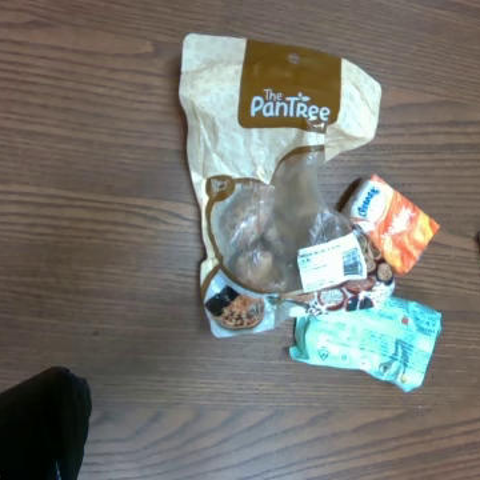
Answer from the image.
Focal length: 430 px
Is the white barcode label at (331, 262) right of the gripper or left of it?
Right.
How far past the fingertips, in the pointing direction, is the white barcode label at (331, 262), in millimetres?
200 millimetres.
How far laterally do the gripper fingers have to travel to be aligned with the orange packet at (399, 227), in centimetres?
9.1 centimetres to the right.
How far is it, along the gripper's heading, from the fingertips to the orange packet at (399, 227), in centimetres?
24.9 centimetres.
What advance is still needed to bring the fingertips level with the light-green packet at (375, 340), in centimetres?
20.4 centimetres.
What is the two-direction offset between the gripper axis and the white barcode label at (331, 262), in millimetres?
32 millimetres to the right; 77 millimetres down.
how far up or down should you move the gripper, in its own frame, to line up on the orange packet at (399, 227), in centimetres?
7.2 centimetres down.
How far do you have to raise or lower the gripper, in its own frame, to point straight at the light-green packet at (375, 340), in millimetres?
151 millimetres down.
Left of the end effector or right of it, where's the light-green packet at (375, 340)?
Right.
